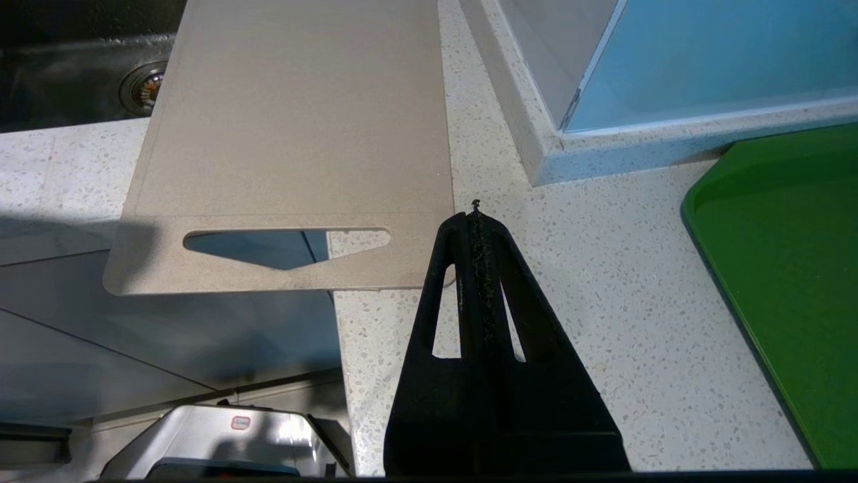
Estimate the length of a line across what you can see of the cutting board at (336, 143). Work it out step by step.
Physical span ≈ 24.8 cm
Opposite edges: (142, 147), (447, 141)
Span in the image = √((447 − 142)² + (147 − 141)²) = 305 px
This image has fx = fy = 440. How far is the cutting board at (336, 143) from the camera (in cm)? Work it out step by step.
Depth = focal length × physical span ÷ span in the image = 440 × 24.8 ÷ 305 = 35.8 cm
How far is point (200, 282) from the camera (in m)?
0.302
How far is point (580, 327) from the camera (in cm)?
30.2
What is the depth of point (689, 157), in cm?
35.8
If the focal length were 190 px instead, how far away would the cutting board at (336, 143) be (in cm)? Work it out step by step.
Depth = focal length × physical span ÷ span in the image = 190 × 24.8 ÷ 305 = 15.4 cm
